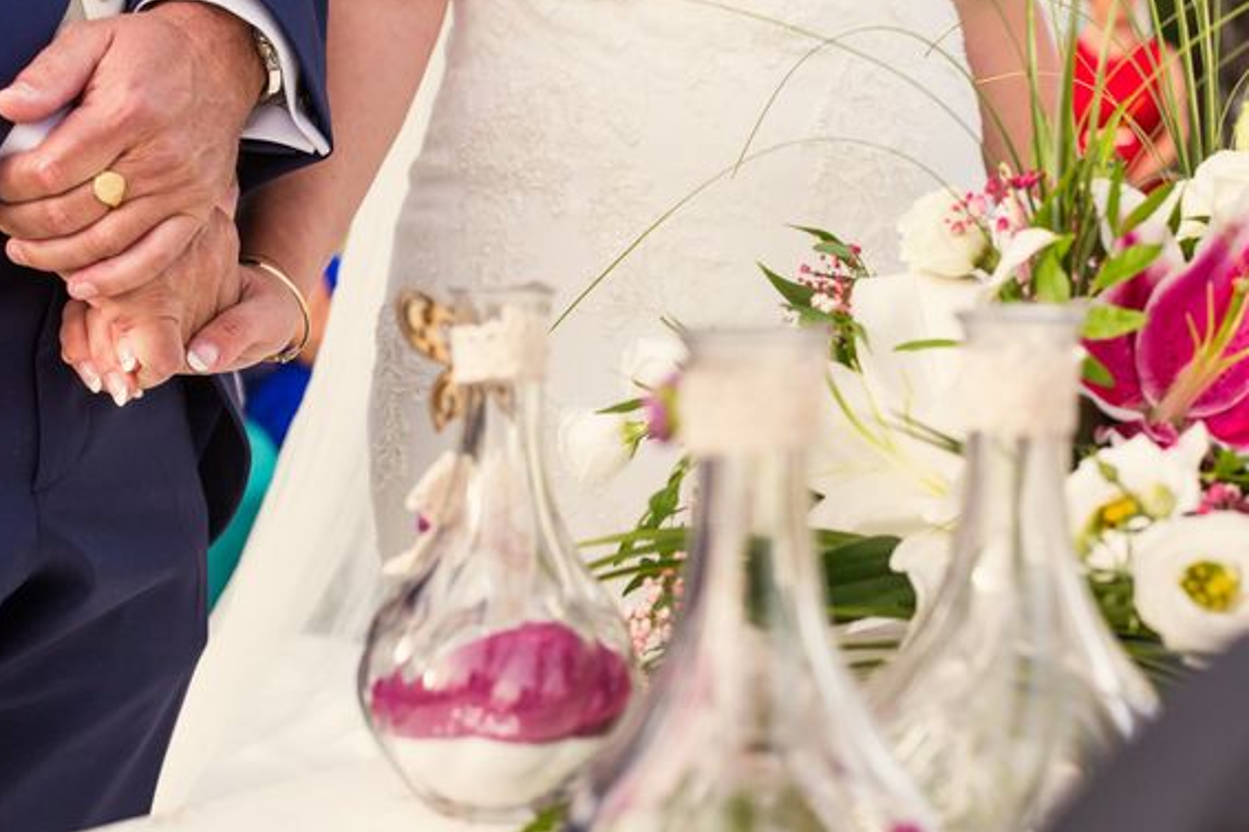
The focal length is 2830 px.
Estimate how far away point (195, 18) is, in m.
1.345
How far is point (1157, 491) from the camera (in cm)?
101.2
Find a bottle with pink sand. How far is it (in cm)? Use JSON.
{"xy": [493, 592], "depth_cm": 104.3}
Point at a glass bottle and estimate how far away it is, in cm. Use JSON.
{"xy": [1011, 610], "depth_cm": 93.1}
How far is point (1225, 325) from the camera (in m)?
1.044
